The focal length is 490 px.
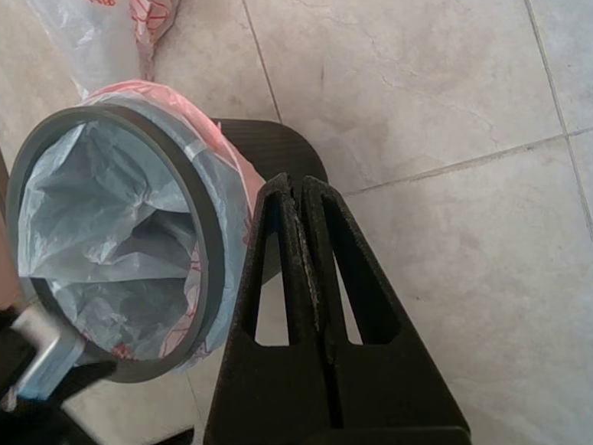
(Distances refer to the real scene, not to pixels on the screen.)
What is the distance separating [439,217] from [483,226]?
0.048m

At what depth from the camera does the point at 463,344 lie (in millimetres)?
607

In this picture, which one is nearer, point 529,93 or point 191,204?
point 191,204

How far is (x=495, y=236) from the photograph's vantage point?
56.3 centimetres

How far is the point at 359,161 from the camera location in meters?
0.613

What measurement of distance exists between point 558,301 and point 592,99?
0.211 meters

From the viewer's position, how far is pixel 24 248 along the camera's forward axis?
1.604 ft

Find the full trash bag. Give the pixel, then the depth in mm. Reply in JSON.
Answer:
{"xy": [105, 240], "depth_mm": 522}

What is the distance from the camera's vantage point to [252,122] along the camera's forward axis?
0.619m

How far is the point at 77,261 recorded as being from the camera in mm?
509

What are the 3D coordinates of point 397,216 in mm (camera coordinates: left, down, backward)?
(-120, -8, -608)

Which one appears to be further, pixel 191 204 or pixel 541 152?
pixel 541 152

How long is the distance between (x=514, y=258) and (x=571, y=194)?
8.8 centimetres

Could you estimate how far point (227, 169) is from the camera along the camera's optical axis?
1.309 ft

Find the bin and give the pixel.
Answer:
(259,153)

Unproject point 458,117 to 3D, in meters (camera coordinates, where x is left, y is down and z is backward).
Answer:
(-0.176, -0.115, -0.551)

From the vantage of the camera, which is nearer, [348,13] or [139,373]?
[139,373]

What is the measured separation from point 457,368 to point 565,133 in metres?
0.295

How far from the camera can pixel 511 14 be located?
19.94 inches
